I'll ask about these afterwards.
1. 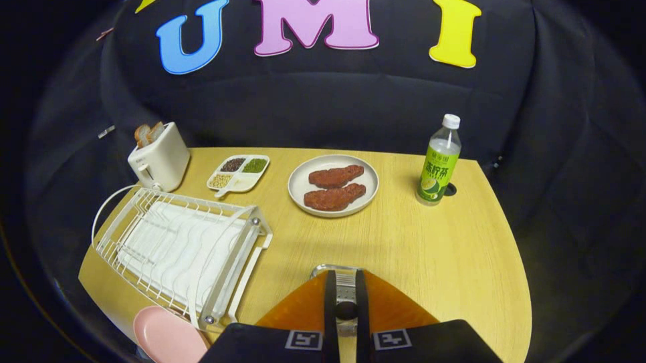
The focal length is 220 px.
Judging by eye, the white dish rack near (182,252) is 0.357 meters from the camera.
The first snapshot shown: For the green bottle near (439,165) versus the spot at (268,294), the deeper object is the green bottle near (439,165).
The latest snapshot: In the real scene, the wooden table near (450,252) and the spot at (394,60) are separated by 0.548 meters, point to point.
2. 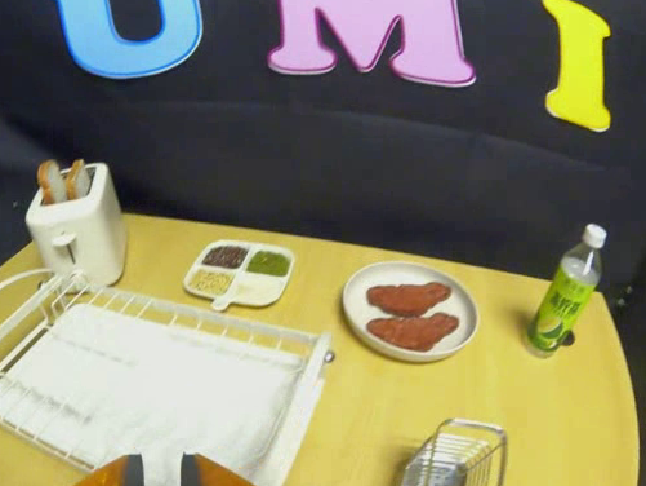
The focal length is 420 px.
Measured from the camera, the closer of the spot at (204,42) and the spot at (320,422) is the spot at (320,422).
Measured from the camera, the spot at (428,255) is 0.821 meters away.
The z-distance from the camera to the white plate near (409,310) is 0.585 meters.
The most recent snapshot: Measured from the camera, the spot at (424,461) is 0.323 meters away.
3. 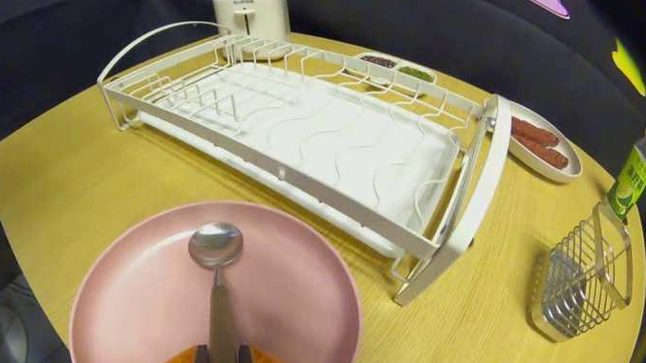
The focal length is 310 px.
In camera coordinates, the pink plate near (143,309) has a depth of 0.172 meters.
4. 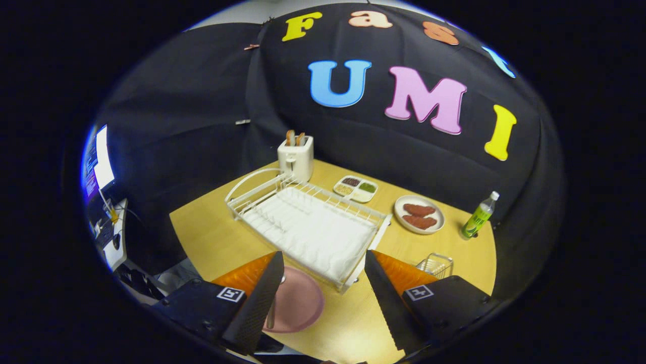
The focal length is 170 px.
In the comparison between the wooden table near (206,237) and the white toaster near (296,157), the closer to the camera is the wooden table.
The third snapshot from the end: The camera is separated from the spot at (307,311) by 0.590 meters.
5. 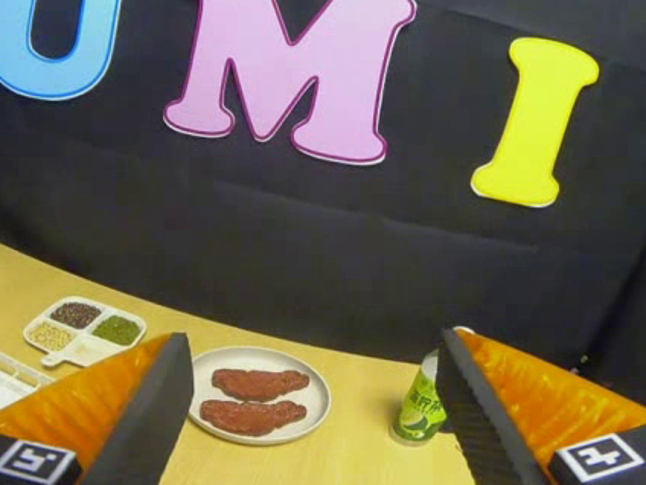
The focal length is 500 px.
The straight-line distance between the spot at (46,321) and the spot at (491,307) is 0.721 meters.
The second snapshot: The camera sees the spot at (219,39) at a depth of 0.638 meters.
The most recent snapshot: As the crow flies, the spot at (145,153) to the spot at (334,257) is 0.359 meters.
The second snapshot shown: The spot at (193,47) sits 0.644 meters from the camera.
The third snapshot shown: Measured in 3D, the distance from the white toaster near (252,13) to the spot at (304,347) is 0.533 meters.
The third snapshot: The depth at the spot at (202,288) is 0.195 meters.
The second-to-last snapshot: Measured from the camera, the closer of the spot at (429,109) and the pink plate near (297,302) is the pink plate near (297,302).
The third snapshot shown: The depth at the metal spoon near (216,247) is 0.212 meters.
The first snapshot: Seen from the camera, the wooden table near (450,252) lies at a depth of 0.319 meters.
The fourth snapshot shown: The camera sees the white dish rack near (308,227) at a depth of 0.446 meters.
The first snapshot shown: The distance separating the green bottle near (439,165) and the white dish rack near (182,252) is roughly 0.532 meters.
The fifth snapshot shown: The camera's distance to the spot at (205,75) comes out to 0.693 meters.
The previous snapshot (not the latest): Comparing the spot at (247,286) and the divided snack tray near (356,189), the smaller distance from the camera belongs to the spot at (247,286).
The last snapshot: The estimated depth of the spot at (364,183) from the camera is 0.759 meters.
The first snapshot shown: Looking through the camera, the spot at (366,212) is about 0.419 meters away.
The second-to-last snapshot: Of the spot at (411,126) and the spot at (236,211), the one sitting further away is the spot at (411,126).
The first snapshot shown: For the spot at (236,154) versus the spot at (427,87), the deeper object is the spot at (236,154).
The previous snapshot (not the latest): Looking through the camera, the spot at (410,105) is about 0.544 meters away.
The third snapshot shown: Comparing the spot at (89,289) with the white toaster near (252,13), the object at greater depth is the white toaster near (252,13).
